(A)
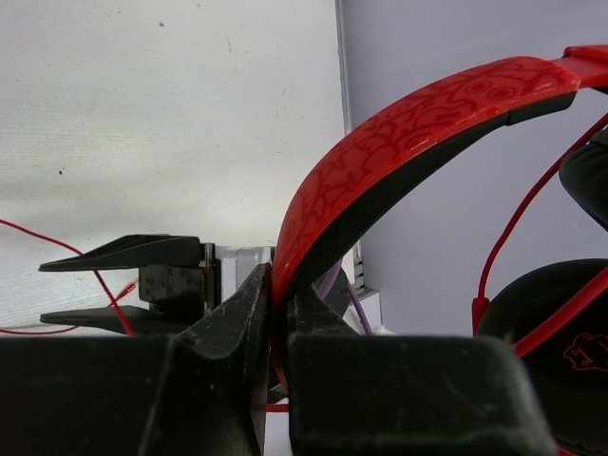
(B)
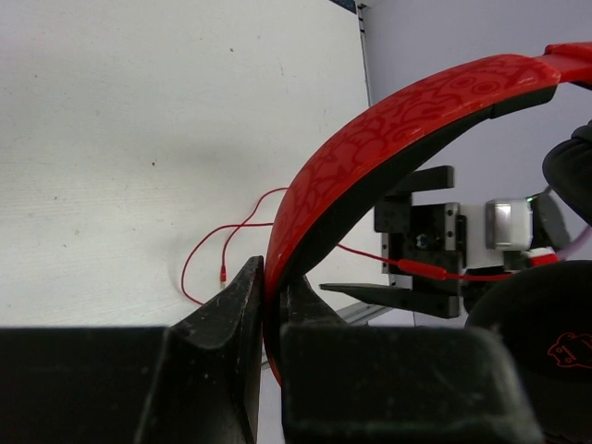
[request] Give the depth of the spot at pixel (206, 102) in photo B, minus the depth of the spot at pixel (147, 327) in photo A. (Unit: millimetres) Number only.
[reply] 283
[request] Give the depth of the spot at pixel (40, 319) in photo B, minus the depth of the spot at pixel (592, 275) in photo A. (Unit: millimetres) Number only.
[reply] 235
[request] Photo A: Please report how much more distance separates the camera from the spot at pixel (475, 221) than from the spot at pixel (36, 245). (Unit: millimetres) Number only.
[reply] 295
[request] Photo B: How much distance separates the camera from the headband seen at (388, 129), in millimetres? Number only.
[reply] 93
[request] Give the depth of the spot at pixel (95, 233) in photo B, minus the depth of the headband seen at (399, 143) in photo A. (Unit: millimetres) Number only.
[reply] 347
